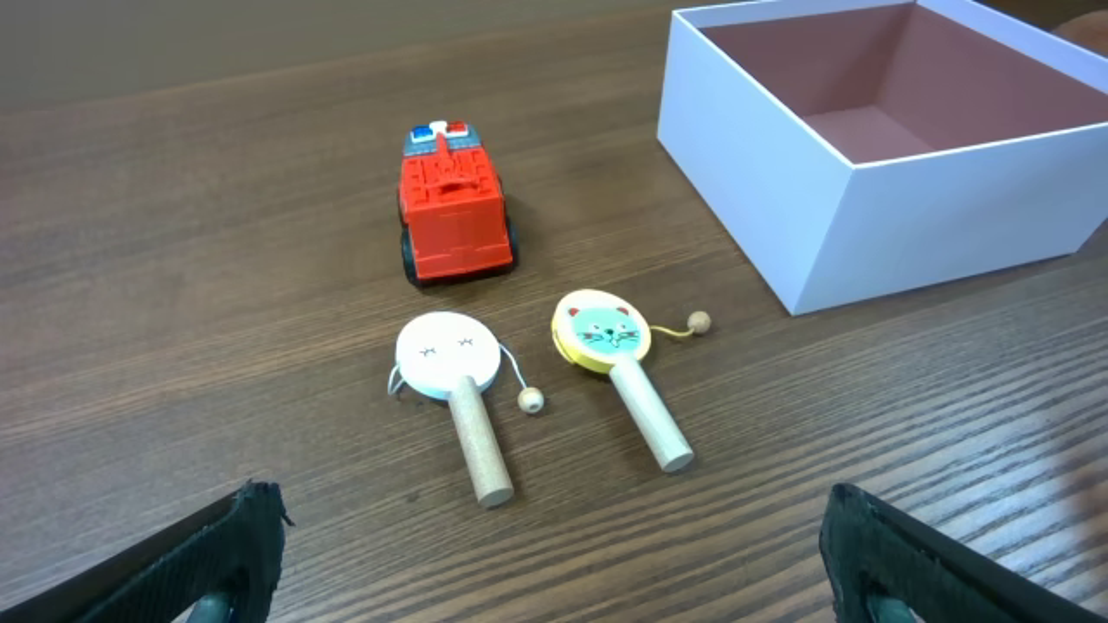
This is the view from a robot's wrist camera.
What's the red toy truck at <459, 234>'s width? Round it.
I'd put it at 0.05m.

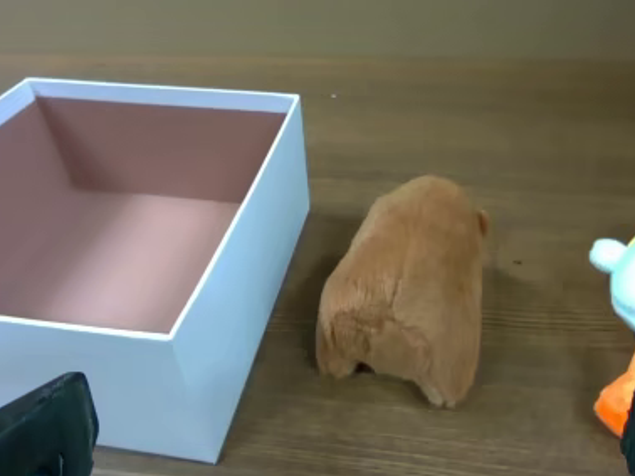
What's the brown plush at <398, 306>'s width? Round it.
I'd put it at 0.07m.

